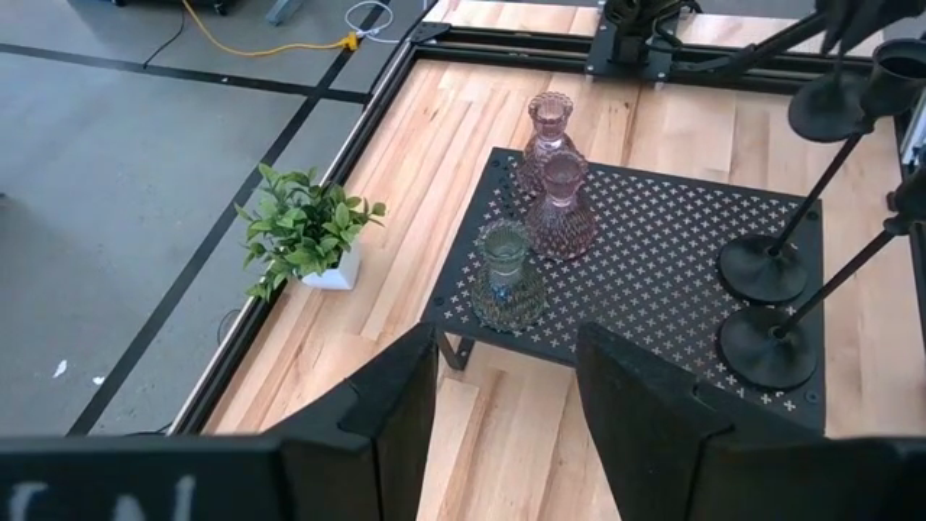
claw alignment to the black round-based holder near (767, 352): 219 mm to the right, 129 mm down
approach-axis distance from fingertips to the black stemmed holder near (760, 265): 280 mm
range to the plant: 510 mm
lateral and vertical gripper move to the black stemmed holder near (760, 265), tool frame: 241 mm to the right, 81 mm down
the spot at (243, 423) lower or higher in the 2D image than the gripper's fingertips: lower
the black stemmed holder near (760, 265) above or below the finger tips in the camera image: above
